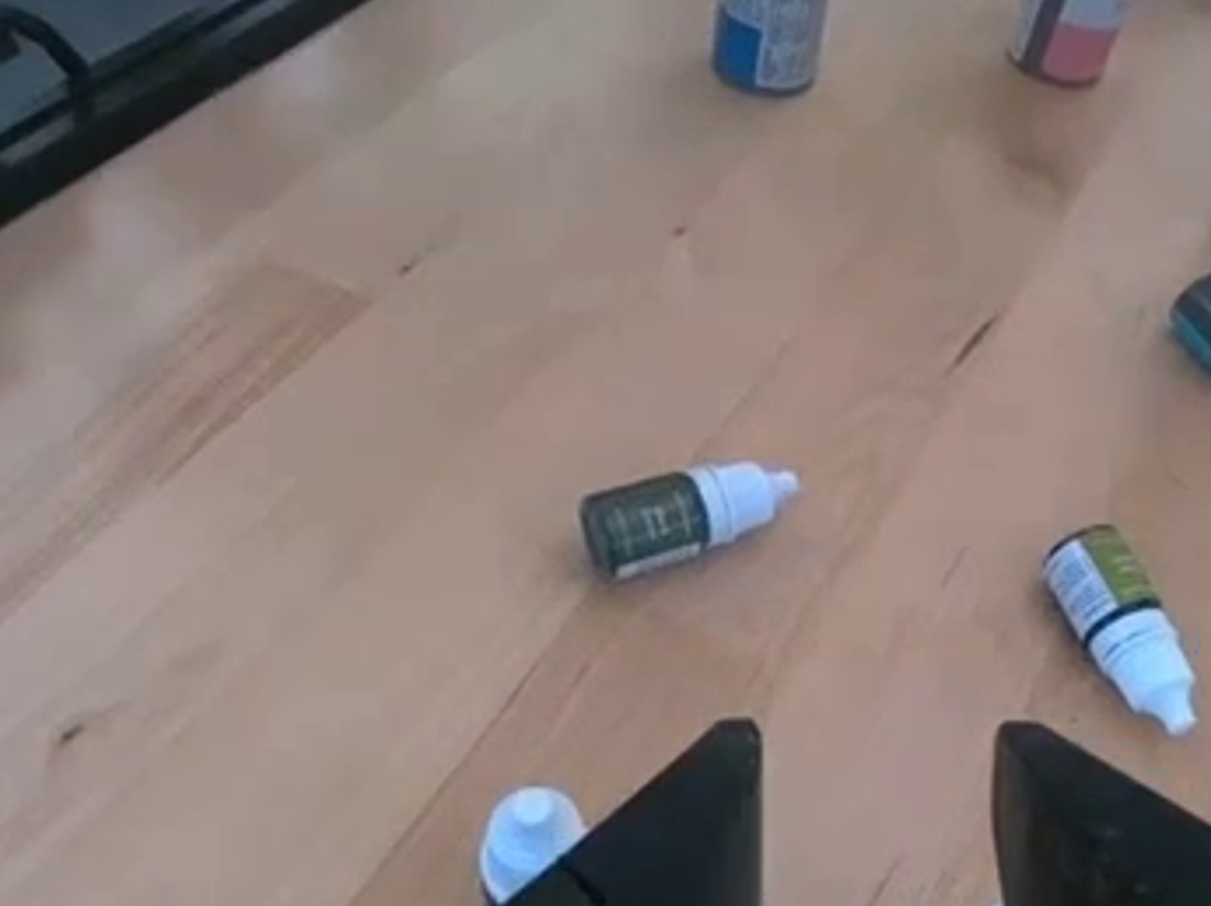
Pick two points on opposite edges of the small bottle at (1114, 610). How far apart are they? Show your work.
Physical size ≈ 4.9 cm
Edge pixels: (1071, 535), (1184, 732)
Size in pixels = √((1184 − 1071)² + (732 − 535)²) = 227 px
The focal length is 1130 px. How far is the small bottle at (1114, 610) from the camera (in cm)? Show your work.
Distance = focal length × physical size ÷ size in pixels = 1130 × 4.9 ÷ 227 = 24.4 cm
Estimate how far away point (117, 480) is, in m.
0.243
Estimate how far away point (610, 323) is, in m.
0.291
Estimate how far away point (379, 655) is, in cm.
22.8
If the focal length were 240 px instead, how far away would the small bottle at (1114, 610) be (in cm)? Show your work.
Distance = focal length × physical size ÷ size in pixels = 240 × 4.9 ÷ 227 = 5.2 cm
